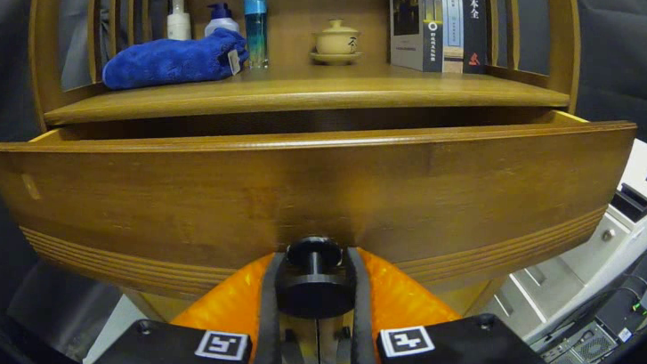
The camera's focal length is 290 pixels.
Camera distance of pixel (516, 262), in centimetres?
about 18.5 centimetres

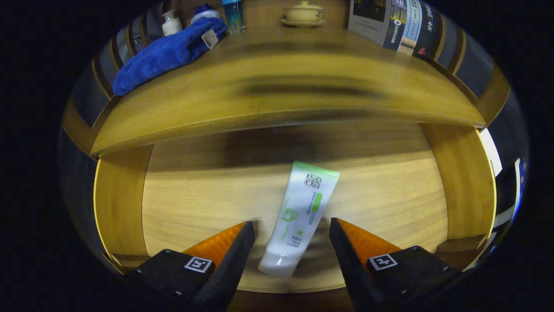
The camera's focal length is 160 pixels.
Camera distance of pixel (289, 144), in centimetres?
about 21.4 centimetres

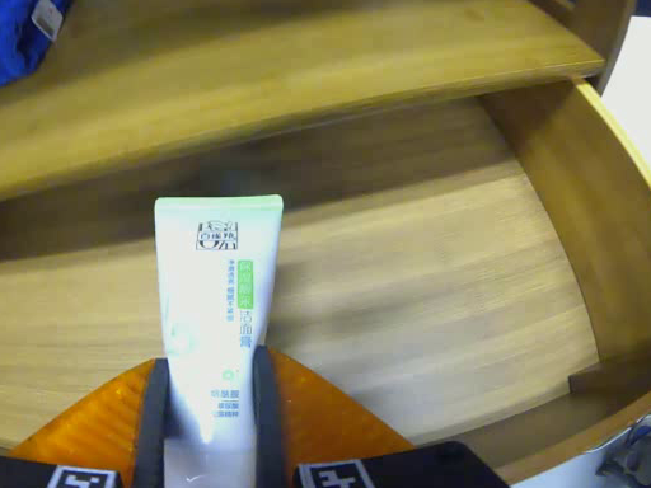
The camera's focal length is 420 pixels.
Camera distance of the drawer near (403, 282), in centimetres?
about 27.1 centimetres

